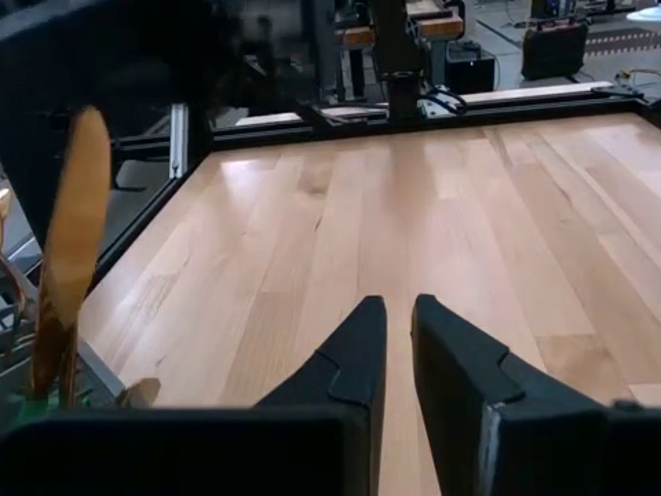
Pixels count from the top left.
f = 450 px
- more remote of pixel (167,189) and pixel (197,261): pixel (167,189)
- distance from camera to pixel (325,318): 38 centimeters
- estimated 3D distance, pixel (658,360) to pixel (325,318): 25 centimeters
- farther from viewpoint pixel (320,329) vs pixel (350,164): pixel (350,164)
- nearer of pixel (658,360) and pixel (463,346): pixel (463,346)
